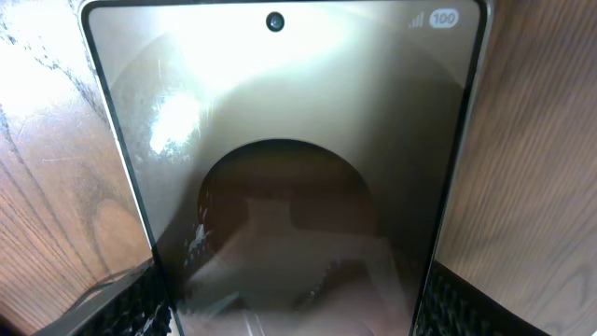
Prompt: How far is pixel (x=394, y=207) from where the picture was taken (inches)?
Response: about 2.9 inches

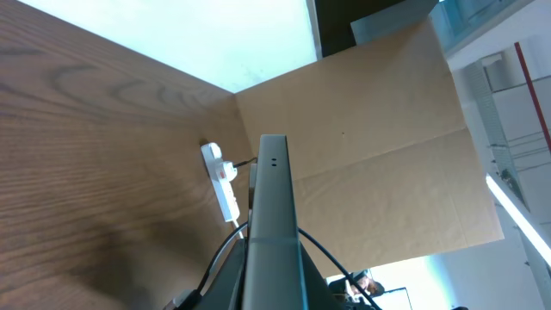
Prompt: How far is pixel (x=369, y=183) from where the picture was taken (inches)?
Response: about 40.6 inches

